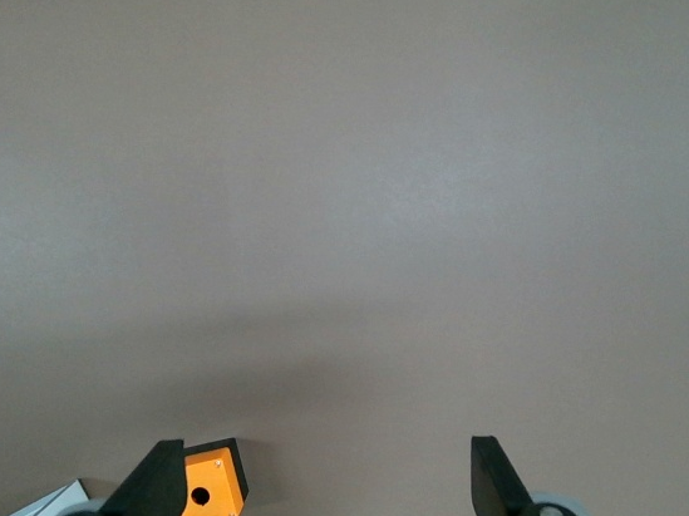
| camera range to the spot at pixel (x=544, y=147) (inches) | 23.4 |
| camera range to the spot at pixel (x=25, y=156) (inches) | 24.4 |
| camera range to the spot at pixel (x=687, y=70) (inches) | 23.0 |
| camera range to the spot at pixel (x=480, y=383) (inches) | 24.0 |
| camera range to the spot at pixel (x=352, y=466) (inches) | 24.5 |
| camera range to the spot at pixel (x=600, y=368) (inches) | 23.8 |
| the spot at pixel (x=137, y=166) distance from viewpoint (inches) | 24.2 |
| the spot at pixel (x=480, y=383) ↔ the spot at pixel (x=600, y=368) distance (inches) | 6.1 |
